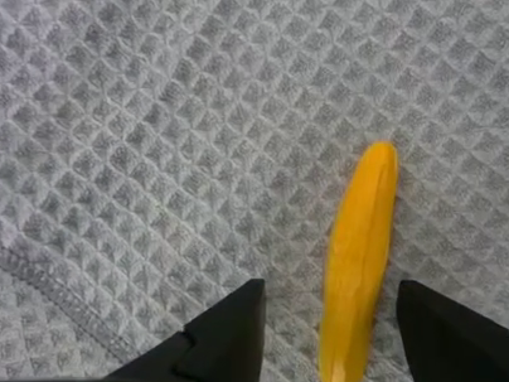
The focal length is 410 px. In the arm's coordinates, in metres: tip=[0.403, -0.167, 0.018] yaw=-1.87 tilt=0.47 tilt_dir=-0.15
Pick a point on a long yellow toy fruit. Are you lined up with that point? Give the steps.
Long yellow toy fruit: at (355, 269)
Where the gripper would land: (333, 297)
Offset right in the image ~ 0.006 m
Offset up in the image ~ 0.008 m
Image right, in the arm's axes = (cos(yaw), sin(yaw)) = (cos(-1.87), sin(-1.87)) = (-0.295, -0.956)
Image up, in the arm's axes = (-sin(yaw), cos(yaw)) = (0.956, -0.295)
Move = offset right * image right + offset up * image up = 0.006 * (-0.295, -0.956) + 0.008 * (0.956, -0.295) = (0.006, -0.008) m
New position = tip + move = (0.403, -0.167) + (0.006, -0.008) = (0.409, -0.175) m
Length of the move = sqrt(0.006**2 + (-0.008)**2) = 0.010 m
Lined up (within 0.02 m)? 0.010 < 0.02, so yes
